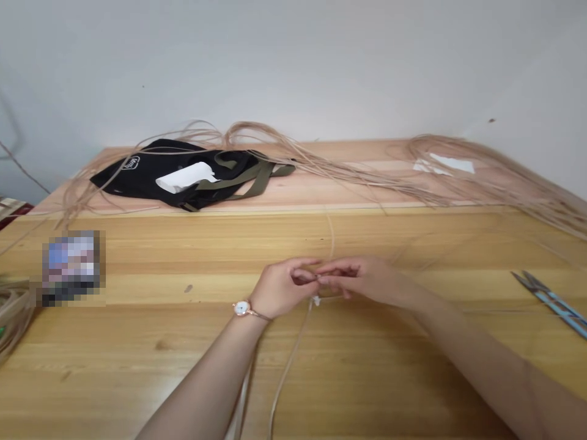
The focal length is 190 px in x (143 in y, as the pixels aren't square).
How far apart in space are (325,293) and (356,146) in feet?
1.848

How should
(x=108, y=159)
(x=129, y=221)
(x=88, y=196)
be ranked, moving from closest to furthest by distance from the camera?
(x=129, y=221)
(x=88, y=196)
(x=108, y=159)

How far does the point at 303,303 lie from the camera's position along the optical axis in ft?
0.924

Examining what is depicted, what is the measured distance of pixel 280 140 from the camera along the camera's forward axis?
0.581m

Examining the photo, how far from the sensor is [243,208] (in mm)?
412

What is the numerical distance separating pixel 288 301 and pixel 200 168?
41.7 cm

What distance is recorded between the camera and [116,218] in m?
0.356

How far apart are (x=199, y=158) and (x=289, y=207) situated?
12.18 inches

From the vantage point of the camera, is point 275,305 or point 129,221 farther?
point 129,221

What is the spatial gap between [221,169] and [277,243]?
30.4 centimetres

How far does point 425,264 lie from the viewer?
0.350 m

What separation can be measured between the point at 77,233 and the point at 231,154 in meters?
0.417

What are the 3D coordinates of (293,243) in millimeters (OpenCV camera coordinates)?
(-2, 58, 358)

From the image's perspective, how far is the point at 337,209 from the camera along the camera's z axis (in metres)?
0.431

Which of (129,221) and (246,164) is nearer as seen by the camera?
(129,221)

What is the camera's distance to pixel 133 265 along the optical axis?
0.982 ft

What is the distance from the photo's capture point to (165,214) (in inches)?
14.77

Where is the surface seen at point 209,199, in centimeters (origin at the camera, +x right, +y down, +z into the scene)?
(-18.8, -6.2, 40.6)

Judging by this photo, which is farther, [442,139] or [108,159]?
[442,139]

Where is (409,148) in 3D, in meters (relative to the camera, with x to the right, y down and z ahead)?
(0.327, -0.274, 0.617)

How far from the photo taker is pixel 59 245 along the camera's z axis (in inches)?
12.31

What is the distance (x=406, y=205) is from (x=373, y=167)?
17.2 centimetres

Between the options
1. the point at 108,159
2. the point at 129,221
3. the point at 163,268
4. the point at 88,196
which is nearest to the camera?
the point at 163,268
